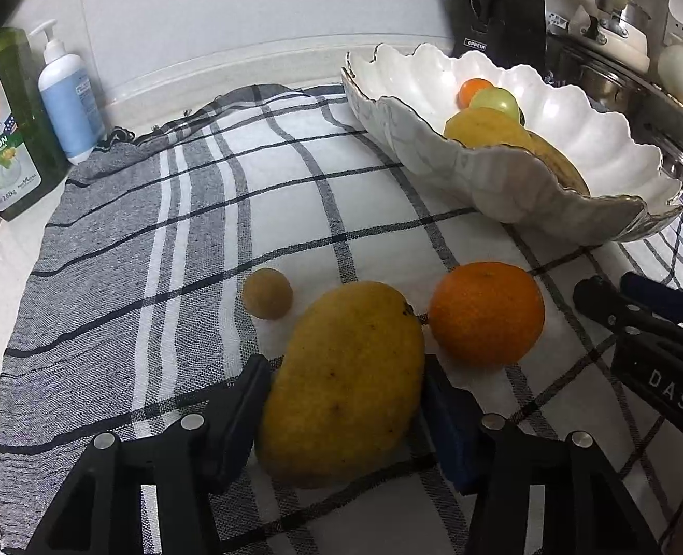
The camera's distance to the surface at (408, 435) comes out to 109 millimetres.
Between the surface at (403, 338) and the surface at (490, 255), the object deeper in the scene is the surface at (490, 255).
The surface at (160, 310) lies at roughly 143 millimetres from the camera.
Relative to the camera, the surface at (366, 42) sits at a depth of 367 millimetres.
